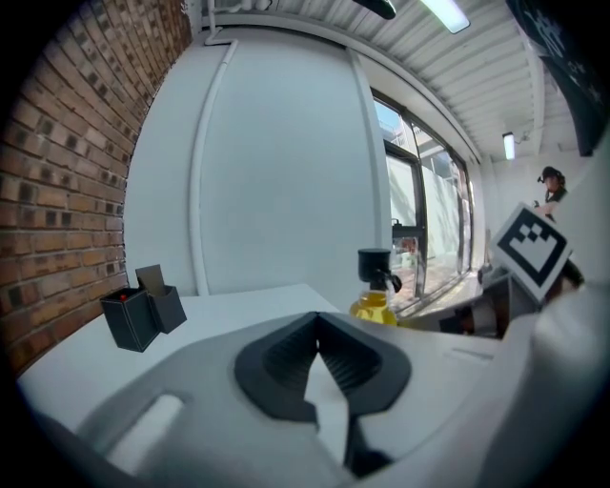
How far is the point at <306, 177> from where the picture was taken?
0.606 m.
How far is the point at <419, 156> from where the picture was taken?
1.182 m.
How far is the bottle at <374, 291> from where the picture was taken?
0.130 m.
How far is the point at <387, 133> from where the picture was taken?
1.089 m.
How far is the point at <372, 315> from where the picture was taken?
0.127 m.
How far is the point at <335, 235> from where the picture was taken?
0.665 m.
